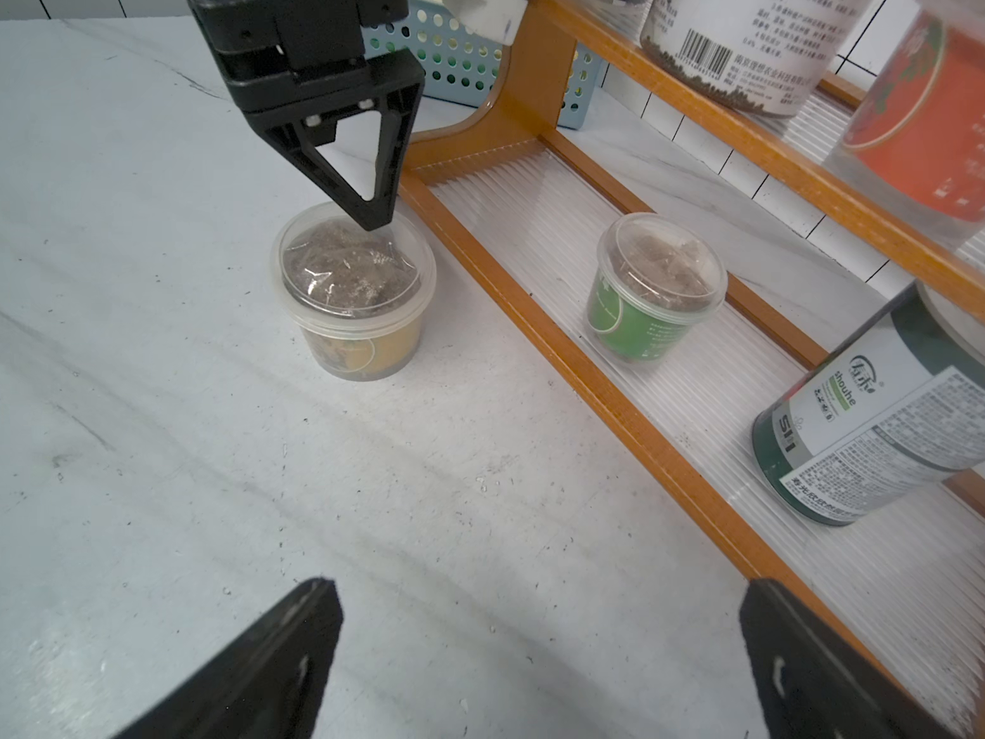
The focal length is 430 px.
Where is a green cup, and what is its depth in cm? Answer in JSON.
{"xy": [655, 287], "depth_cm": 23.7}
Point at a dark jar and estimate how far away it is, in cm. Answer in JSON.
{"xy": [897, 427], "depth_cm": 19.1}
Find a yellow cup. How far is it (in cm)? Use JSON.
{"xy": [353, 287], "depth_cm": 21.2}
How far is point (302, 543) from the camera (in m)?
0.195
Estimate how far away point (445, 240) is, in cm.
31.4
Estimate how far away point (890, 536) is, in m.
0.266
